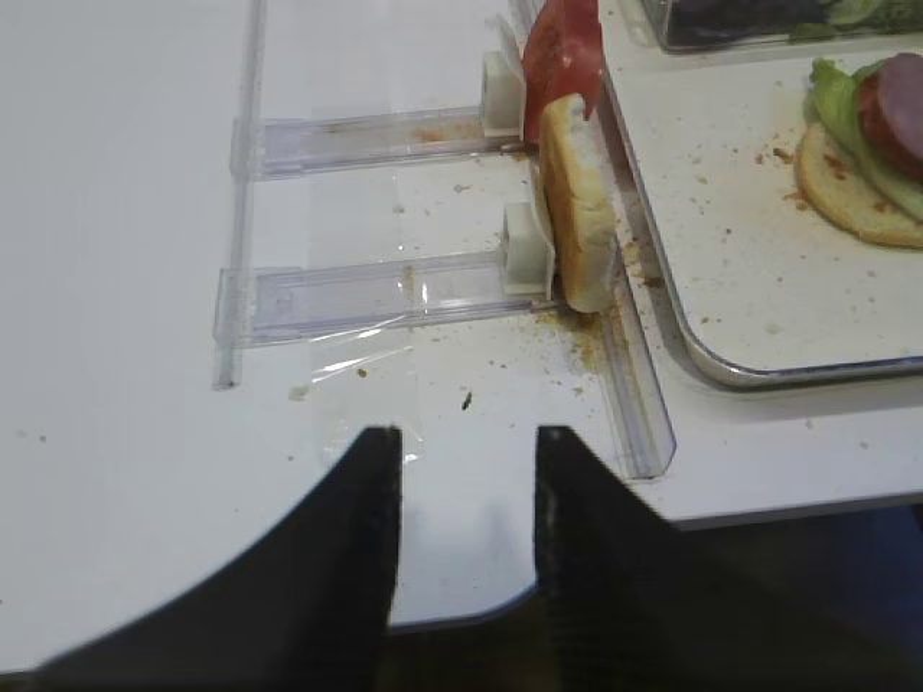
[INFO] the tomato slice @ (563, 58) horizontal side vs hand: Right.
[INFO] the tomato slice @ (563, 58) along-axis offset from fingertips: 9.8 inches.
